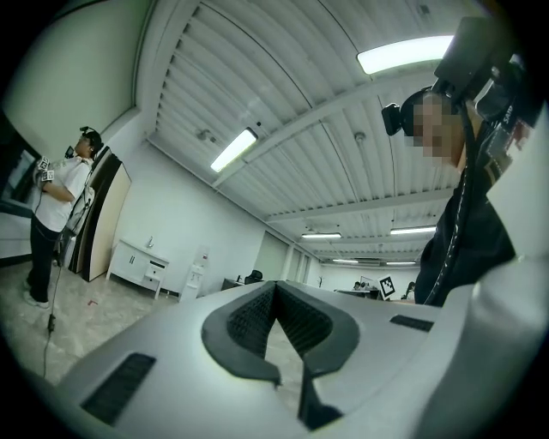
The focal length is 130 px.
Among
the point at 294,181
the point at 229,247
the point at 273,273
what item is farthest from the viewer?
the point at 273,273

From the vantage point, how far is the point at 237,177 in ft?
9.419

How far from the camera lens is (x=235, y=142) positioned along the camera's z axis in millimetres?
1538

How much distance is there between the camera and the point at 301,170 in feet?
7.192

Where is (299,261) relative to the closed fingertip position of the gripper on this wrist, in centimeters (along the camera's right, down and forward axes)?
(111.0, 184.4, 535.8)

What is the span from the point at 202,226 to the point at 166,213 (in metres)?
0.893

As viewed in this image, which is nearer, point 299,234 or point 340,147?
point 340,147

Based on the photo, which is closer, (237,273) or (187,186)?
(187,186)

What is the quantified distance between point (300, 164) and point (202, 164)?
2.276 meters

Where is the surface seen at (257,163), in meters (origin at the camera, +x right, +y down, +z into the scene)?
(-0.311, -1.049, 2.320)

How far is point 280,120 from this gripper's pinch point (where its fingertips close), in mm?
1932

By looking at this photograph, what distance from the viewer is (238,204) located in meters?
3.603

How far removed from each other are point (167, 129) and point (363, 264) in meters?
7.660

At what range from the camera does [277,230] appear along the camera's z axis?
4682 millimetres

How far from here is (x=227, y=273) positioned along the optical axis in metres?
3.318

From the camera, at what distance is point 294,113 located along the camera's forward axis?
134.7 centimetres

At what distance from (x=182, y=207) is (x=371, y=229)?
196.15 inches

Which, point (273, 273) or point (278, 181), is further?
point (273, 273)

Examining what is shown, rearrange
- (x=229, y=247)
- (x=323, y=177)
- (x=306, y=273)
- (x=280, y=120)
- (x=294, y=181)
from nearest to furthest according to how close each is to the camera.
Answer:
(x=280, y=120) < (x=323, y=177) < (x=294, y=181) < (x=229, y=247) < (x=306, y=273)

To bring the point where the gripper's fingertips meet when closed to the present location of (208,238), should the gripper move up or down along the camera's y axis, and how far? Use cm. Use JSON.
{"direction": "down", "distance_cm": 45.4}

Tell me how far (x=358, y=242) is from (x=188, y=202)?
5090 millimetres

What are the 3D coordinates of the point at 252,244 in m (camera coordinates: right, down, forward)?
(-0.690, 0.830, 4.048)

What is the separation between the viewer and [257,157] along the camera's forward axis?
219.3cm

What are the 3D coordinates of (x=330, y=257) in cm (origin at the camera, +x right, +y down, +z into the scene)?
(238.9, 165.1, 511.9)

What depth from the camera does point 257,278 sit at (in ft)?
9.463

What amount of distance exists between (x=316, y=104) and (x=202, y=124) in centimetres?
182.7

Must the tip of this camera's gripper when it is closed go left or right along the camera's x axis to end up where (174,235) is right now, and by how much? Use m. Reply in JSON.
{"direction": "left", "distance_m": 2.259}
